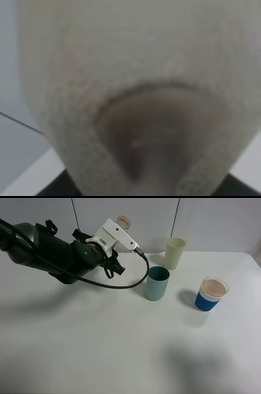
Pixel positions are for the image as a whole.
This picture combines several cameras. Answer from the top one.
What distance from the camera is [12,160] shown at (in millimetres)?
354

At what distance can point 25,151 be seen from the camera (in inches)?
13.71

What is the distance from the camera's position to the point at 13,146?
0.35 meters

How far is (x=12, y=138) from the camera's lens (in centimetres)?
34.2
